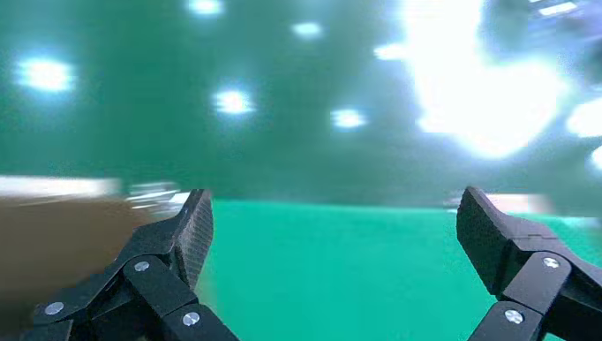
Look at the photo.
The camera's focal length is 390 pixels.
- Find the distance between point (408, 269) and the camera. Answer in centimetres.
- 58.1 cm.
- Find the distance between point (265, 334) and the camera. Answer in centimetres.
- 44.5 cm.
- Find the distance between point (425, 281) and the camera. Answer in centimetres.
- 58.7 cm.
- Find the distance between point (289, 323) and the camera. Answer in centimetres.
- 46.4 cm.
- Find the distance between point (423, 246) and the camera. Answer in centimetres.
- 61.9 cm.
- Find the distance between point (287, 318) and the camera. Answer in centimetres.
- 46.6 cm.
